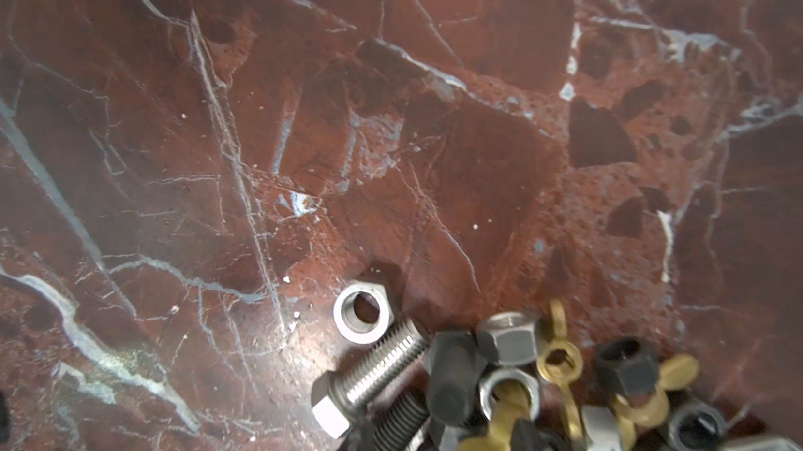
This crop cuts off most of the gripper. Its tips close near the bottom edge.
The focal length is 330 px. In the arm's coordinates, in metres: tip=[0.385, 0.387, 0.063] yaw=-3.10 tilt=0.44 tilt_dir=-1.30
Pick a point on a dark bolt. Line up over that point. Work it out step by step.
Dark bolt: at (455, 364)
Spot straight below the gripper: (447, 413)
Gap right in the picture: about 0.001 m
Gap up in the picture: about 0.011 m
Picture right, in the arm's axes = (cos(yaw), sin(yaw)) = (cos(-3.10), sin(-3.10)) = (-0.999, -0.042)
Picture up, in the arm's axes = (-sin(yaw), cos(yaw)) = (0.042, -0.999)
Move = gap right * picture right + gap up * picture up = 0.001 * (-0.999, -0.042) + 0.011 * (0.042, -0.999) = (-0.001, -0.011) m
Target = tip + move = (0.385, 0.387) + (-0.001, -0.011) = (0.384, 0.376) m
Distance to move = sqrt((-0.001)^2 + (-0.011)^2) = 0.011 m
Lined up to begin with (within 0.02 m)? 0.011 < 0.02, so yes
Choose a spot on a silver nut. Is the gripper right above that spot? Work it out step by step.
Silver nut: at (510, 334)
Spot straight below the gripper: (447, 413)
Gap right in the picture: about 0.021 m
Gap up in the picture: about 0.020 m
Picture right, in the arm's axes = (cos(yaw), sin(yaw)) = (cos(-3.10), sin(-3.10)) = (-0.999, -0.042)
Picture up, in the arm's axes = (-sin(yaw), cos(yaw)) = (0.042, -0.999)
Move = gap right * picture right + gap up * picture up = 0.021 * (-0.999, -0.042) + 0.020 * (0.042, -0.999) = (-0.020, -0.021) m
Target = tip + move = (0.385, 0.387) + (-0.020, -0.021) = (0.365, 0.366) m
Distance to move = sqrt((-0.020)^2 + (-0.021)^2) = 0.029 m
Lined up (within 0.02 m)? 0.029 >= 0.02, so no
